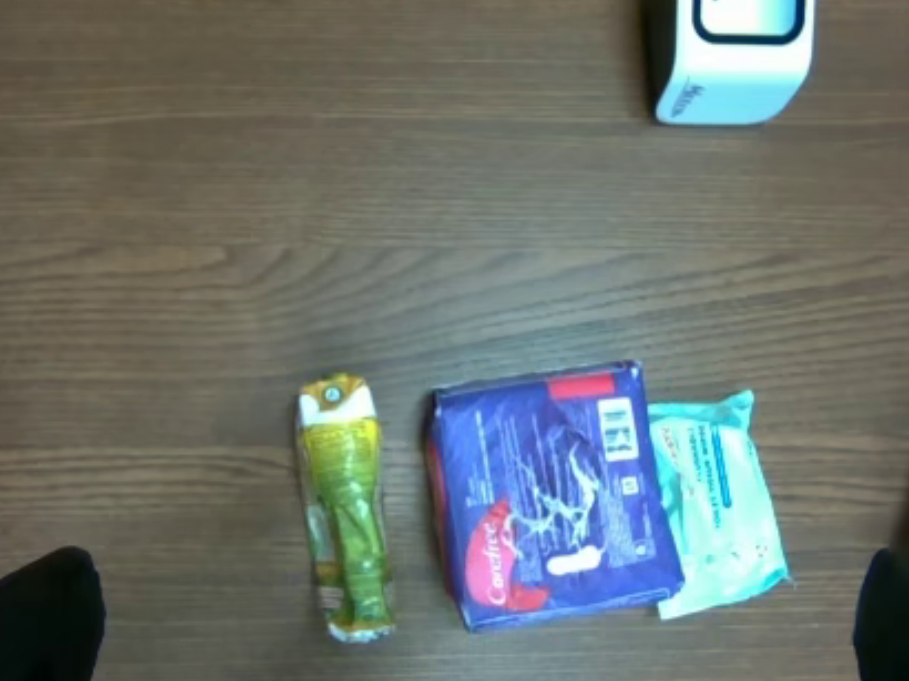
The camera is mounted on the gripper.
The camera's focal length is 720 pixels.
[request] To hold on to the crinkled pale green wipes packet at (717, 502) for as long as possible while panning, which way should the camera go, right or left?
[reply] Right
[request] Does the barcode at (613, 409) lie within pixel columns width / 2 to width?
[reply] Yes
